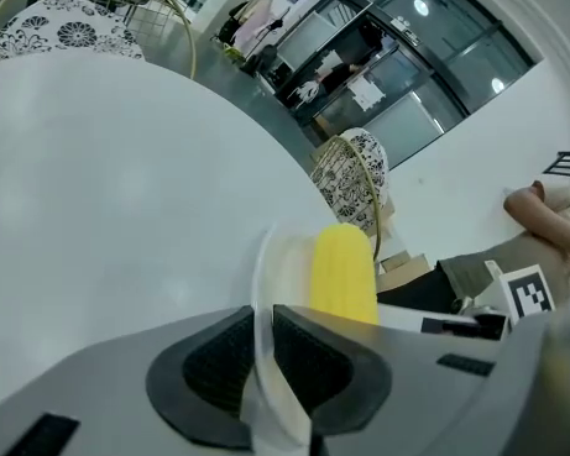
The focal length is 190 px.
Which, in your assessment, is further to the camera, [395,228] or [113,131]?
[395,228]

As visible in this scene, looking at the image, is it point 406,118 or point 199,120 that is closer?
point 199,120

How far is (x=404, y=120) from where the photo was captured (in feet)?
8.880

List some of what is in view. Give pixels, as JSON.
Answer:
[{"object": "plate", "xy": [266, 283]}, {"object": "corn", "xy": [341, 273]}]

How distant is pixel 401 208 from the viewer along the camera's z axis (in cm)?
296.2

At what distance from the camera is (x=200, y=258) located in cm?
11.2

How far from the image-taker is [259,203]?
0.597 feet

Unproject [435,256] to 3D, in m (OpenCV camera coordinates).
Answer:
(2.692, 0.527, 2.928)

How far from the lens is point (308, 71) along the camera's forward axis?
2.917m

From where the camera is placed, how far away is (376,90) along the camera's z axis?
269.8 centimetres

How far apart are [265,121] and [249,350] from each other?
9.036ft

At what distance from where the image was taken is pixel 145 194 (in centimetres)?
9.8

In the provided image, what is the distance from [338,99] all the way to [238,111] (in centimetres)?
366.6

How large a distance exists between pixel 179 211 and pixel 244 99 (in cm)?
284.1

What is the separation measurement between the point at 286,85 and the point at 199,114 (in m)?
3.971

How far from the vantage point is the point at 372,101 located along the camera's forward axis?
9.165 ft

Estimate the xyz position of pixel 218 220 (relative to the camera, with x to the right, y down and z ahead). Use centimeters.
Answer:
(-5.0, -0.5, 13.5)

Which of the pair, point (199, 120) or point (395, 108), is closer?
point (199, 120)
